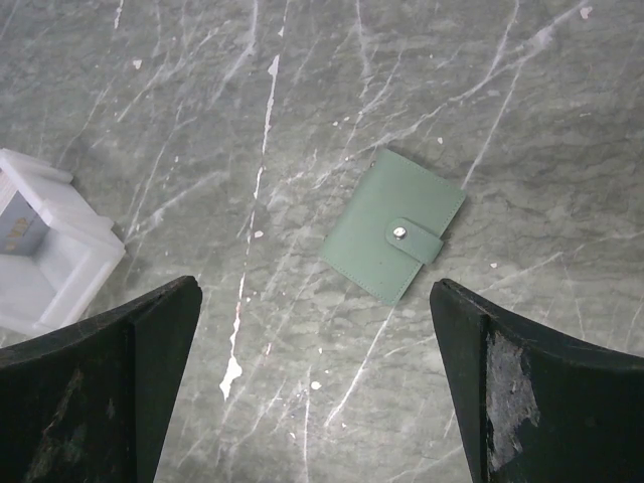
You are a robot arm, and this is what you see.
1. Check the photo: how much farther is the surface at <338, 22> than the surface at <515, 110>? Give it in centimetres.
6.2 centimeters.
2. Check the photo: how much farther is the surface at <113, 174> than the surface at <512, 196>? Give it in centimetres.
13.9 centimeters.
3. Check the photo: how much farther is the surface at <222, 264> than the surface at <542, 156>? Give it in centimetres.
8.0 centimeters.
